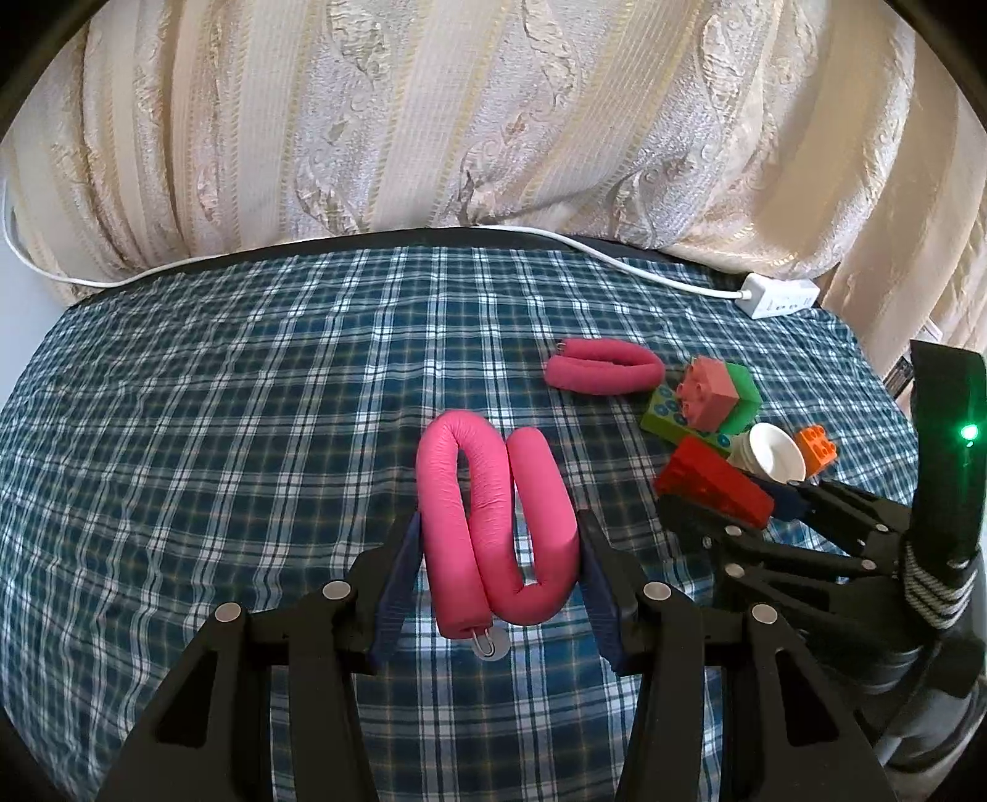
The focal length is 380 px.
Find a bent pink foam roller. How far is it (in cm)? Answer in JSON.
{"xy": [470, 564], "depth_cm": 10.0}
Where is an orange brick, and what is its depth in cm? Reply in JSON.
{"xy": [817, 449], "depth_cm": 19.9}
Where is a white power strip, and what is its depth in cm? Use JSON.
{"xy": [772, 296], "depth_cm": 31.8}
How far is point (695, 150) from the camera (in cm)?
23.5
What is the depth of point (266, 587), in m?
0.135
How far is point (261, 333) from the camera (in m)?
0.244
